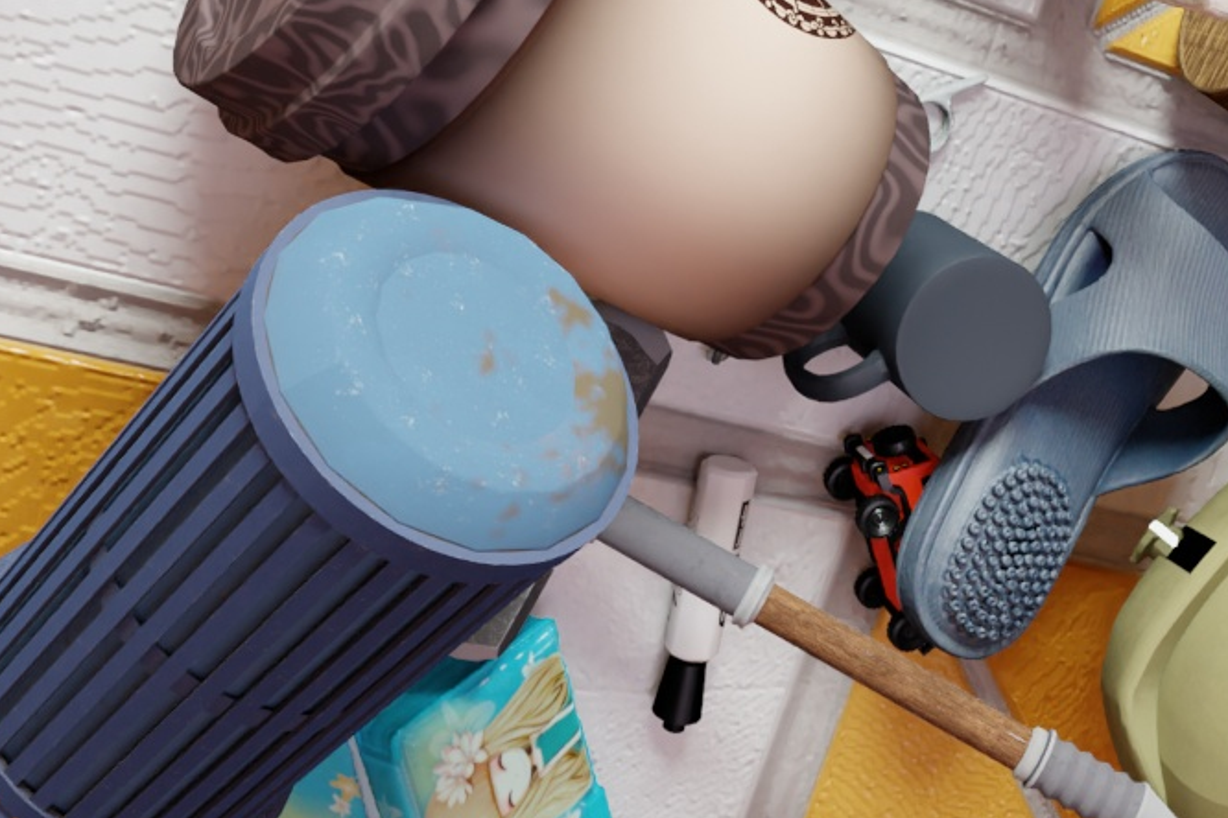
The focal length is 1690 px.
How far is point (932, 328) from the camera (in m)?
0.680
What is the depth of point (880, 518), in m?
0.733
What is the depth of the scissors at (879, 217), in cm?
73.1
